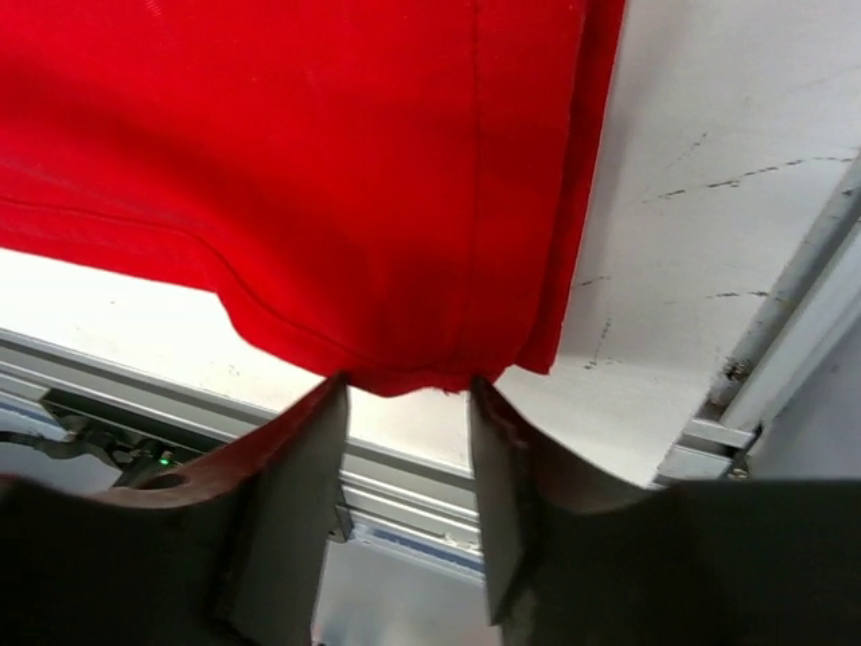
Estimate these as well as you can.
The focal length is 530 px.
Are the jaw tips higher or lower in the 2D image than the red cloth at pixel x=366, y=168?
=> lower
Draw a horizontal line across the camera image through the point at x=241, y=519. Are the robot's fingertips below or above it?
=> above
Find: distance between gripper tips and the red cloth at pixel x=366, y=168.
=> 0.061 m
